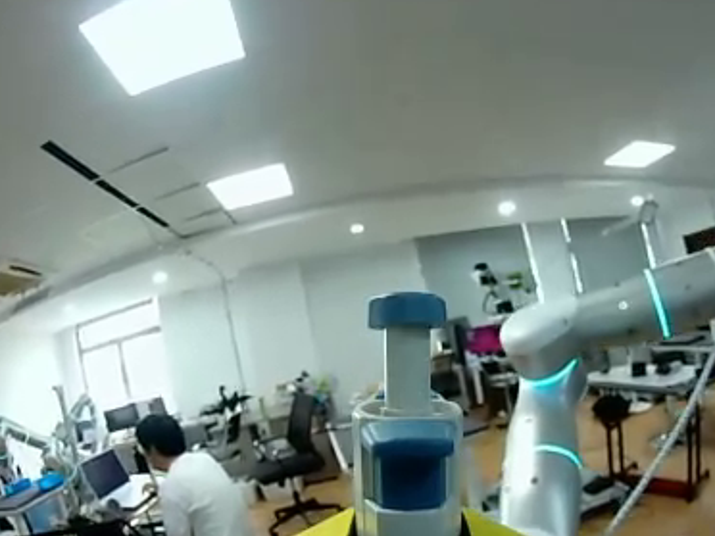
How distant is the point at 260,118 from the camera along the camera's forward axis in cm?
226.3

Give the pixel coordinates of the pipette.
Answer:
[406, 513]

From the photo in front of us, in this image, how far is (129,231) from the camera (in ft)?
10.487

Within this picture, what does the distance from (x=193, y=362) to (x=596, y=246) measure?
6.170 metres

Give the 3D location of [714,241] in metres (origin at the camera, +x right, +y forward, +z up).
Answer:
(5.313, 4.492, 0.789)

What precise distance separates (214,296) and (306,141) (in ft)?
10.271

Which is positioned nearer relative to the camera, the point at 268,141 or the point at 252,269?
the point at 268,141

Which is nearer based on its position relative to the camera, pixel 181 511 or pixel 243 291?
pixel 181 511

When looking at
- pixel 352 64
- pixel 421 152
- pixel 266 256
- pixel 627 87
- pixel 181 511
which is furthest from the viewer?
pixel 266 256

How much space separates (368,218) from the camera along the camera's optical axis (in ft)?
14.268

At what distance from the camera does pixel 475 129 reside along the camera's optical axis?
2.889 meters

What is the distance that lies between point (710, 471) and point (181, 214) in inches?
173.23

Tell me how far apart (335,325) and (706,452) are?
4.350 m

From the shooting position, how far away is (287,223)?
3.924 m

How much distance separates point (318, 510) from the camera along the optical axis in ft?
8.836

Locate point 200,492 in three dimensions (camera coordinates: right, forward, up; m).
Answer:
(-0.709, 1.472, -0.918)

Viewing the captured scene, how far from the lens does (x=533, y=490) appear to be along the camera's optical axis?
0.372 metres

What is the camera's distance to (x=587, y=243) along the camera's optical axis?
18.770ft
